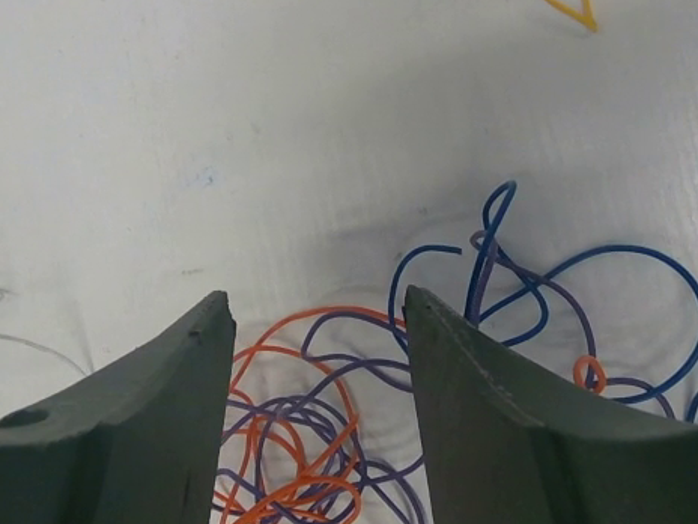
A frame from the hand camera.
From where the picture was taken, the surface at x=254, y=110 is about 205 millimeters away.
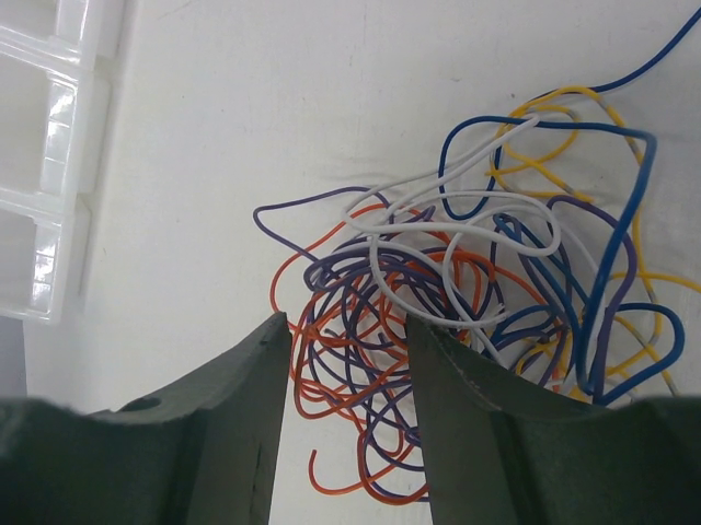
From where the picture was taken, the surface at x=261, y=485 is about 101 millimeters away.
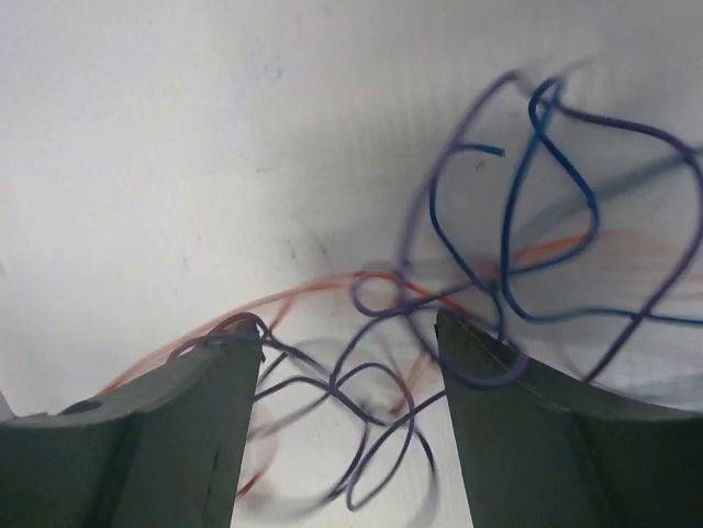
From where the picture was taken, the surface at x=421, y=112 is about 127 millimeters away.
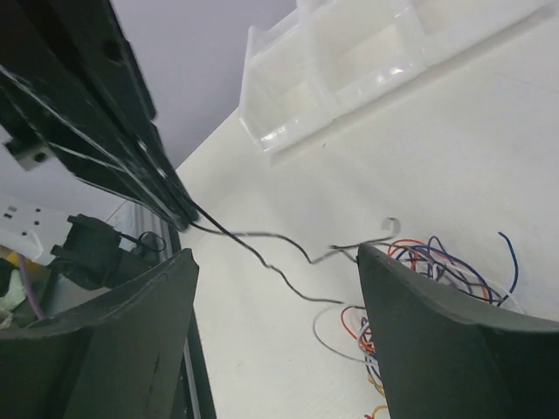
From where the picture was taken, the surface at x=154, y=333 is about 101 millimeters away.
